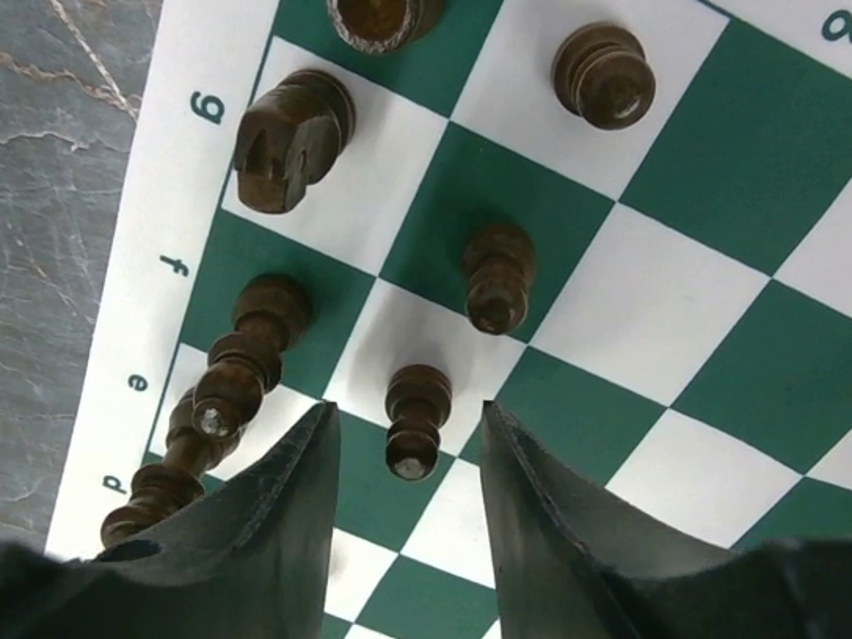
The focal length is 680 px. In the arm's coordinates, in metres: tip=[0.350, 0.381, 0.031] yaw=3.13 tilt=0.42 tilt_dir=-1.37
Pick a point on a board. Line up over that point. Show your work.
Board: at (805, 314)
Where the gripper would land: (408, 419)
Offset right in the image ≈ 0.084 m
Offset up in the image ≈ 0.023 m
Image right, in the arm's axes = (cos(yaw), sin(yaw)) = (cos(3.13), sin(3.13)) = (-1.000, 0.012)
Image up, in the arm's axes = (-sin(yaw), cos(yaw)) = (-0.012, -1.000)
Move = offset right × image right + offset up × image up = 0.084 × (-1.000, 0.012) + 0.023 × (-0.012, -1.000) = (-0.084, -0.022) m
Target = tip + move = (0.350, 0.381) + (-0.084, -0.022) = (0.266, 0.359) m
Length of the move = √((-0.084)² + (-0.022)²) = 0.087 m
Lined up before the move (within 0.02 m)? 0.087 ≥ 0.02, so no
